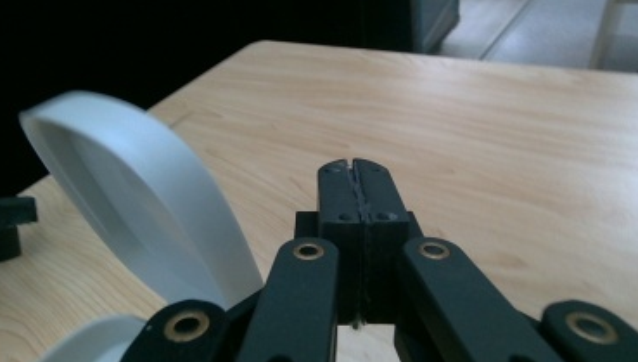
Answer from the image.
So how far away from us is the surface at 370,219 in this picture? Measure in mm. 81 millimeters or so.
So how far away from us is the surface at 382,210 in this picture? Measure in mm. 84 millimeters or so.
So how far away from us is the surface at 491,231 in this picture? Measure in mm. 250 millimeters or so.
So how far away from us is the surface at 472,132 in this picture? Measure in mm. 328 millimeters or so.
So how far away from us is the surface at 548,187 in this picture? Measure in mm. 266 millimeters or so.
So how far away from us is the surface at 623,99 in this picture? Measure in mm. 316 millimeters or so.
